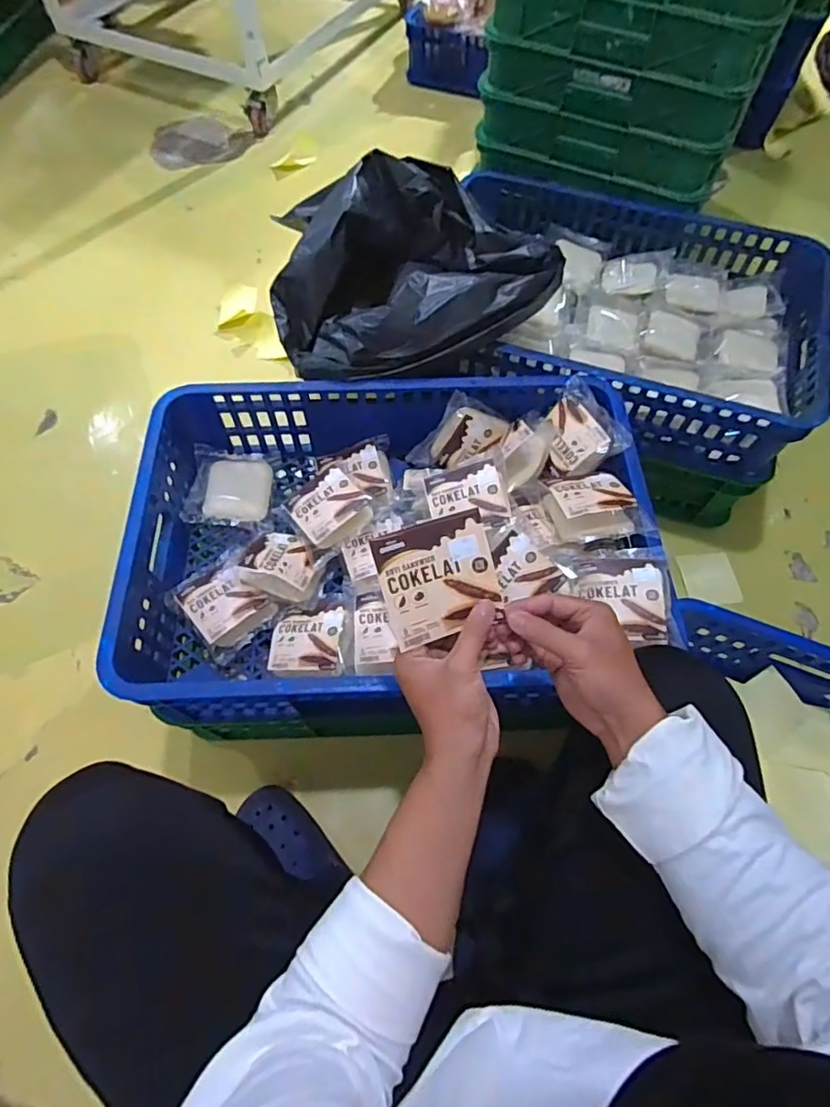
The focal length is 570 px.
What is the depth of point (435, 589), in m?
0.440
